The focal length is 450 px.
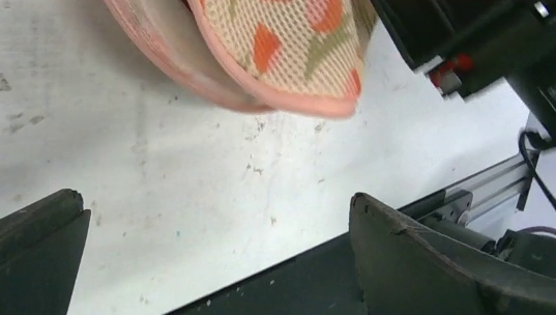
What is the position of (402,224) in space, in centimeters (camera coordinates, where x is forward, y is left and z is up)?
(11.3, -3.0, -1.6)

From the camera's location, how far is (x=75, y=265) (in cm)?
13.4

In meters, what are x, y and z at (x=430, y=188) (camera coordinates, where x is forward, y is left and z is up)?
(0.471, -0.152, -0.031)

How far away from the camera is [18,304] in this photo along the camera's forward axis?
9.8cm

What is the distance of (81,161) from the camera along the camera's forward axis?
0.639 ft

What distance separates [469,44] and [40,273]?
187mm

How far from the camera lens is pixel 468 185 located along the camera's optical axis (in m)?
0.54

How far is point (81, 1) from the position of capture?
173 mm

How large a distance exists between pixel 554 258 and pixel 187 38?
357 millimetres

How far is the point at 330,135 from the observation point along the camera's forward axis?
1.059ft

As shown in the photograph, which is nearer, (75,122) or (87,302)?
(75,122)

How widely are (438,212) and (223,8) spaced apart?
0.39 m

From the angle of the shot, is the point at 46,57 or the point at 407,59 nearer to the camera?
the point at 46,57

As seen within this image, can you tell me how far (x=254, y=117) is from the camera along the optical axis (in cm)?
26.4

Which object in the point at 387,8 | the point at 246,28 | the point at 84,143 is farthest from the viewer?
the point at 387,8

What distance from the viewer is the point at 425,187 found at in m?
0.46

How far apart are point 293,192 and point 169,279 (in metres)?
0.10

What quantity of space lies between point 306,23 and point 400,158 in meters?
0.24

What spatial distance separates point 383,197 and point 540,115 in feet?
0.68

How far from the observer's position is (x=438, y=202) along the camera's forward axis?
496 millimetres

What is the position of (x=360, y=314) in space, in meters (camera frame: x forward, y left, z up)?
(0.444, -0.079, -0.151)

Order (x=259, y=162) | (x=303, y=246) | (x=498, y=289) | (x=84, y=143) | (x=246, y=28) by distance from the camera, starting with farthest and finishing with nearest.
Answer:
(x=303, y=246), (x=259, y=162), (x=84, y=143), (x=246, y=28), (x=498, y=289)

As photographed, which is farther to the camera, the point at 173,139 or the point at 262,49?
the point at 173,139
